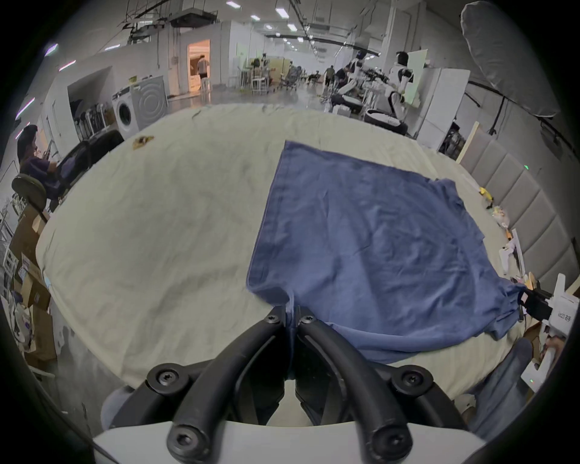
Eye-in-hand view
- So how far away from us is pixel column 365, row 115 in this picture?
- 89.9 inches
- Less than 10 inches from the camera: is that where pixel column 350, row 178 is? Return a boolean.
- false
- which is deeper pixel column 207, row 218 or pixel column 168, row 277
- pixel column 207, row 218
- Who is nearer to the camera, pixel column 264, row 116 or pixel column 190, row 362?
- pixel column 190, row 362
